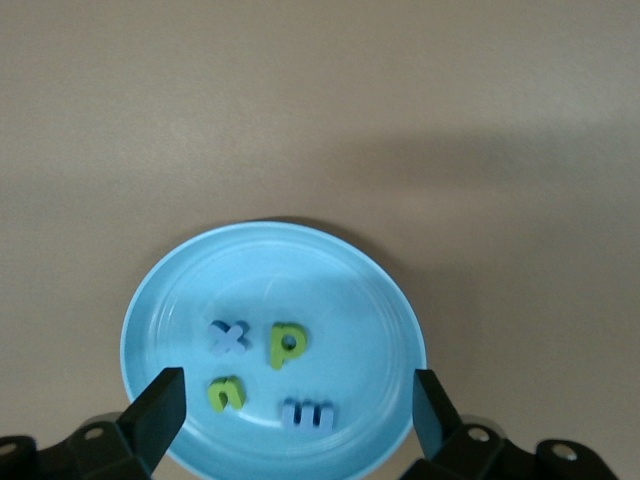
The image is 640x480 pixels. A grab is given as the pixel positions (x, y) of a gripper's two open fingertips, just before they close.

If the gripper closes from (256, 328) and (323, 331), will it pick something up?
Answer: Yes

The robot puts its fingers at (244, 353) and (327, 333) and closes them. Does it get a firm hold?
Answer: No

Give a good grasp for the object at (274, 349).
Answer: [[280, 292], [294, 390]]

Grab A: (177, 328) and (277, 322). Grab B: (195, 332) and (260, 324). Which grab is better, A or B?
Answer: B

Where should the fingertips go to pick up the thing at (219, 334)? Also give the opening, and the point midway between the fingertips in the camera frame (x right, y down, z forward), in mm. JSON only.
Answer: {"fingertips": [[203, 341], [255, 337]], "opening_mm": 37, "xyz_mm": [-65, 66, 268]}

